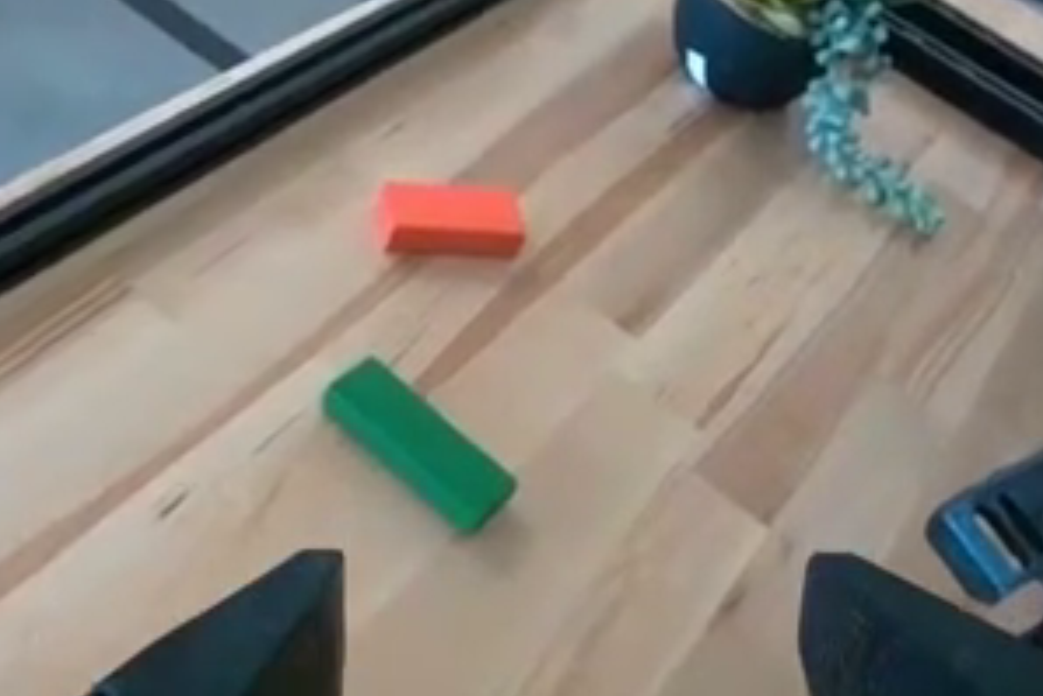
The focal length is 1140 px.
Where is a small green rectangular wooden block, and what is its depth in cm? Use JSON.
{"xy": [379, 407], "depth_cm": 41.8}
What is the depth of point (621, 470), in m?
0.448
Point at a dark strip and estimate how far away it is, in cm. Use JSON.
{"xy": [169, 15], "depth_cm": 194.8}
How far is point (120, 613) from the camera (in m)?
0.358
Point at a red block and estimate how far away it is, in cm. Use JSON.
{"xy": [432, 215], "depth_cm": 48.6}
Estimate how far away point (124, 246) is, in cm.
44.9
